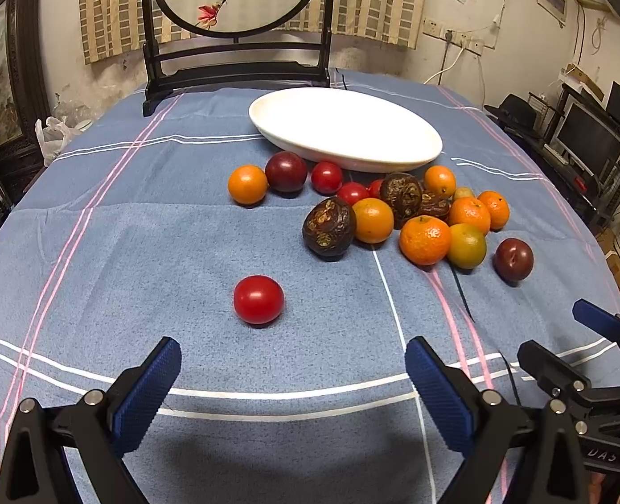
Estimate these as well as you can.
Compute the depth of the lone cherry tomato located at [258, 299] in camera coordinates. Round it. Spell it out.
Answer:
Six inches
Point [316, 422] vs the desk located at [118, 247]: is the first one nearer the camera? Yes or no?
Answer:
Yes
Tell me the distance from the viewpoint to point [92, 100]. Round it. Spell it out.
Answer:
Thirty-six inches
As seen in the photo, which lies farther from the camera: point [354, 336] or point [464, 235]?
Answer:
Point [464, 235]
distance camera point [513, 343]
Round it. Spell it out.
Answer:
Seven inches
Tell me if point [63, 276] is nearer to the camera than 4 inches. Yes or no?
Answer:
No
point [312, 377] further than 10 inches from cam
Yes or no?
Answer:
No
